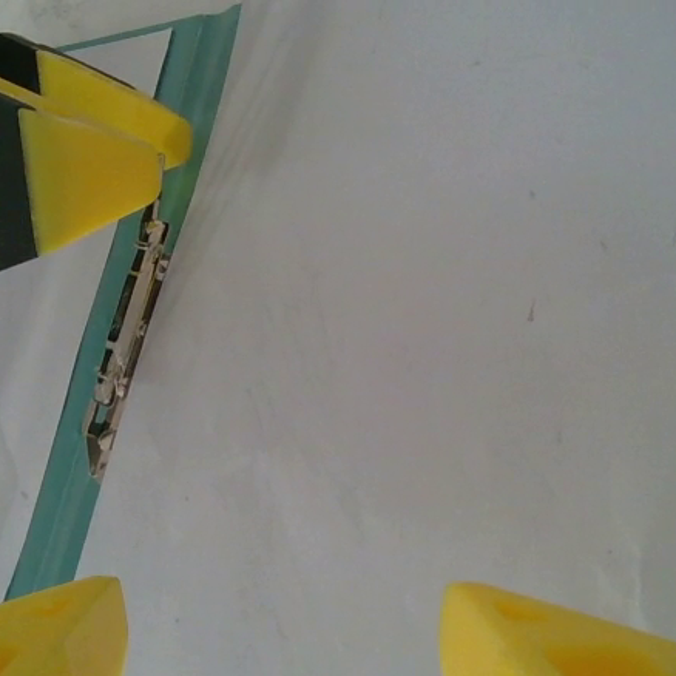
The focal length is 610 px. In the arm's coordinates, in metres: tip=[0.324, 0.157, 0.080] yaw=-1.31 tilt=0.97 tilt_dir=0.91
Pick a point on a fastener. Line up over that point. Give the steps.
Fastener: pixel (130, 346)
Going straight down, the gripper lands at: (472, 593)
Offset right in the image ≈ -0.132 m
Offset up in the image ≈ 0.088 m
Image right, in the arm's axes = (cos(yaw), sin(yaw)) = (cos(-1.31), sin(-1.31)) = (0.258, -0.966)
Image up, in the arm's axes = (-sin(yaw), cos(yaw)) = (0.966, 0.258)
Move = offset right × image right + offset up × image up = -0.132 × (0.258, -0.966) + 0.088 × (0.966, 0.258) = (0.051, 0.150) m
Target = tip + move = (0.324, 0.157) + (0.051, 0.150) = (0.375, 0.307) m
Distance to move = √(0.051² + 0.150²) = 0.158 m
Lined up already (within 0.02 m)? 0.158 ≥ 0.02, so no
